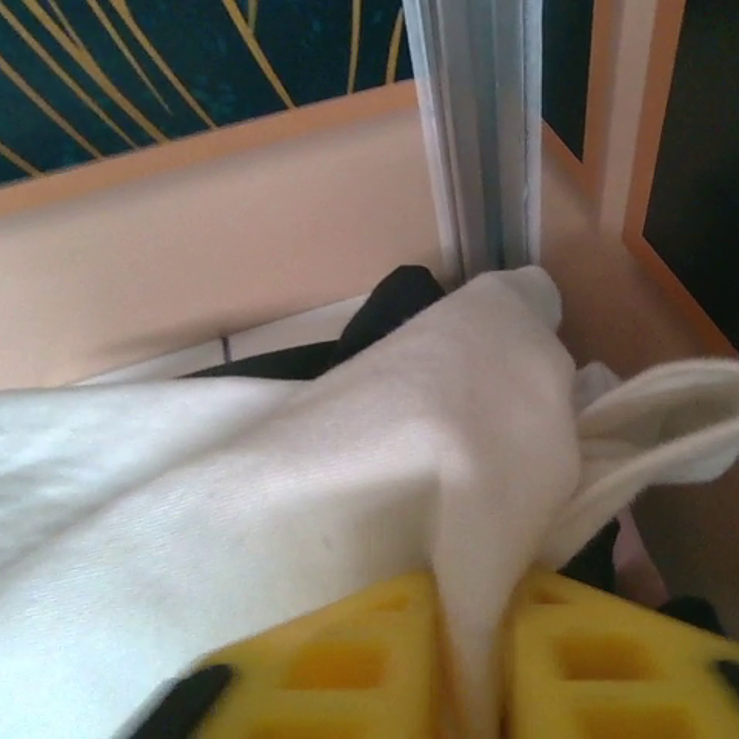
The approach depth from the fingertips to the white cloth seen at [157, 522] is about 1in.
